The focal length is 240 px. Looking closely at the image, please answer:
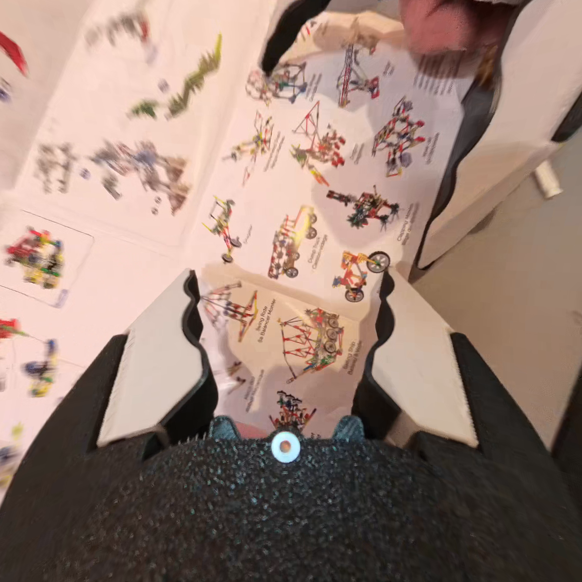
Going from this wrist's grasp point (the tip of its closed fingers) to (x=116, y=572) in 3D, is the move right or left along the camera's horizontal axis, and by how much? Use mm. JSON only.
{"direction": "left", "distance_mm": 26}

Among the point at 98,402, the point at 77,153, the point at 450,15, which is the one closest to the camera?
the point at 98,402

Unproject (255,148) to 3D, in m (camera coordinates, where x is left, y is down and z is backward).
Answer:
(0.023, -0.092, -0.158)

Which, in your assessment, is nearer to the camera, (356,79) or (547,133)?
(547,133)

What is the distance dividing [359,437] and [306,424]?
9.3 cm

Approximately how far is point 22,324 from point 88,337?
4.9 cm

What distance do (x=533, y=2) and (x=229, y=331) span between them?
0.17 meters

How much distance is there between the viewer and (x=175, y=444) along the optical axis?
64mm

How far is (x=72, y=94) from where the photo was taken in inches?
7.02

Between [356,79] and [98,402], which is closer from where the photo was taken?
[98,402]

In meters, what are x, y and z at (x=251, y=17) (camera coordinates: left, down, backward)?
(0.027, -0.185, -0.165)

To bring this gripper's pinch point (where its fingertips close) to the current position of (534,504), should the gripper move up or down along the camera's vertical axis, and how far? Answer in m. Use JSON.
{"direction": "down", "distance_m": 0.056}

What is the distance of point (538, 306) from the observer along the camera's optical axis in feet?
0.47

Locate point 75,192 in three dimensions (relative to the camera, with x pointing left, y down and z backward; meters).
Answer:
(0.155, -0.071, -0.176)

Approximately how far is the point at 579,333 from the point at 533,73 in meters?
0.15

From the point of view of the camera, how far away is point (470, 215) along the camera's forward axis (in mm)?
102

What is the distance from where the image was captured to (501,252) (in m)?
0.15

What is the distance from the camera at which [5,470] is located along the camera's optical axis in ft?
0.50

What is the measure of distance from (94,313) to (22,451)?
0.309 feet

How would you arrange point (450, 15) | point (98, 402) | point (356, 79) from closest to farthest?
point (98, 402) → point (450, 15) → point (356, 79)

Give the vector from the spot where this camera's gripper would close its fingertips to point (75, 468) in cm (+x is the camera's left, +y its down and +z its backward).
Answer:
(4.5, 5.3, 10.0)

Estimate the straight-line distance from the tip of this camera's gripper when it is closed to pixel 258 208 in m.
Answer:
0.04

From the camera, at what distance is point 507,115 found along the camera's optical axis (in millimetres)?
82

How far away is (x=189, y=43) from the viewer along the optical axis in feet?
0.55

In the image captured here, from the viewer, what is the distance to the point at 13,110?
0.17 metres

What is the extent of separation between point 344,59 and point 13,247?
26.3 centimetres

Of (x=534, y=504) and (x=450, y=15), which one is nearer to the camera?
(x=534, y=504)
